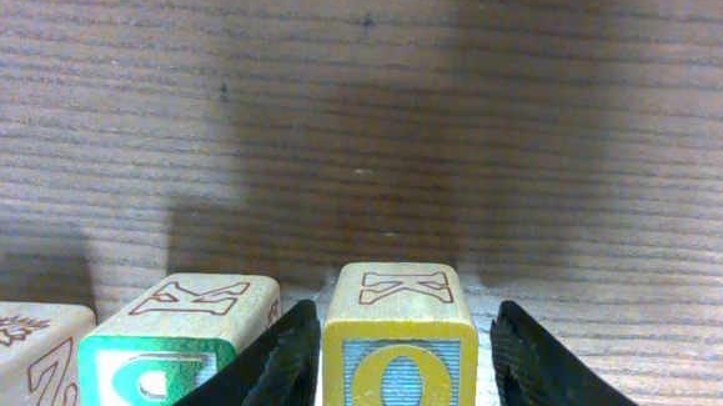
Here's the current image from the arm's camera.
Input: Check whether the pale wooden cube near <43, 329> sits less than 4.9 centimetres away from the jaw tips. Write 1 for yes and 0 for no.
Output: 0
Input: gap between jaw tips and the block near <401, 332>? Tell me briefly.
Output: Estimated at 2.0 centimetres.
